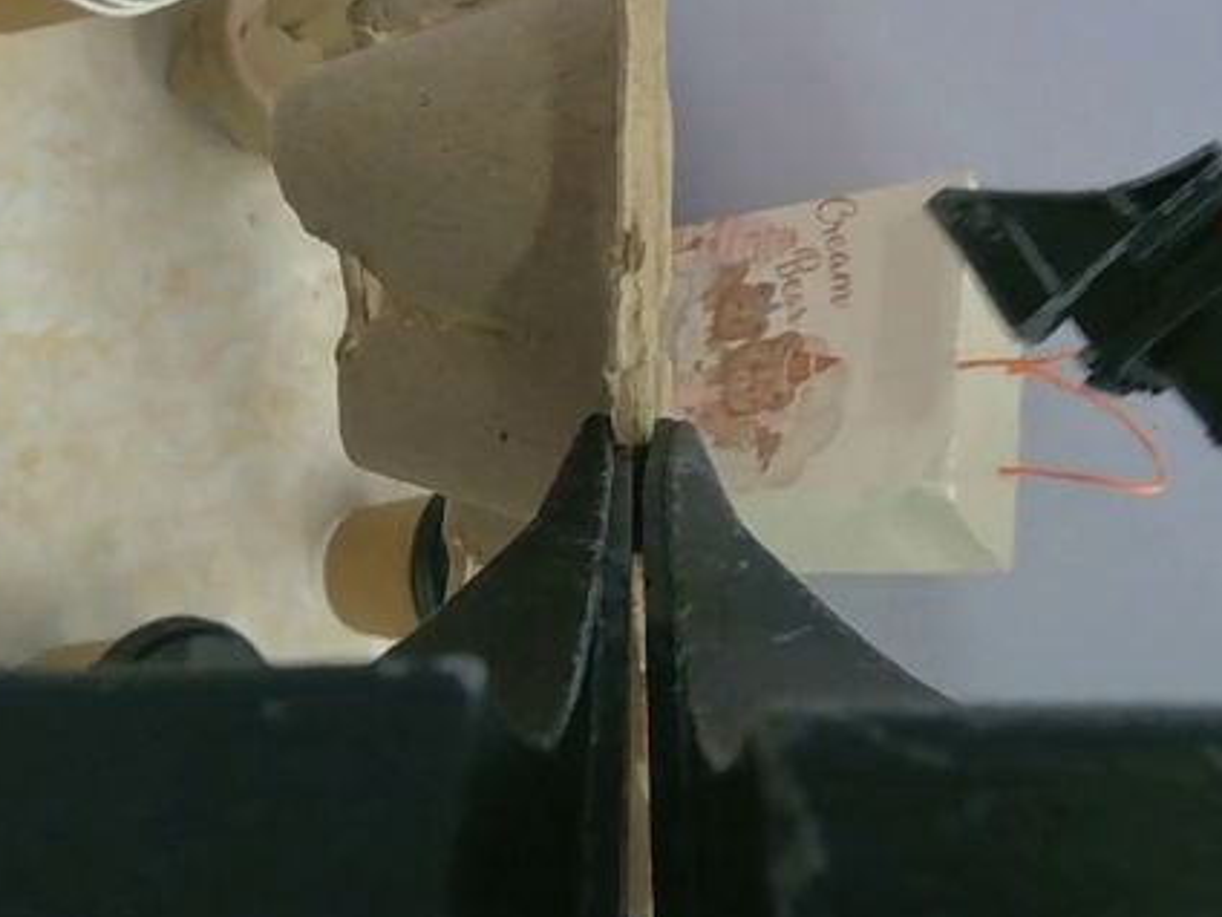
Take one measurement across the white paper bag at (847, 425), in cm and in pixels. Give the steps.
Physical size ≈ 23.8 cm
Endpoints: (831, 198), (858, 572)
Apparent size = √((858 - 831)² + (572 - 198)²) = 375 px
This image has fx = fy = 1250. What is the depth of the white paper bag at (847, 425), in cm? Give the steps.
Depth = focal length · physical size / apparent size = 1250 · 23.8 / 375 = 79.3 cm
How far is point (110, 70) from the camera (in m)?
0.578
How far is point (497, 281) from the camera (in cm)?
16.0
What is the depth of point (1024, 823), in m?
0.031
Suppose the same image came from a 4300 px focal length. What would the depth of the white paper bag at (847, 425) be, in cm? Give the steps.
Depth = focal length · physical size / apparent size = 4300 · 23.8 / 375 = 272.9 cm
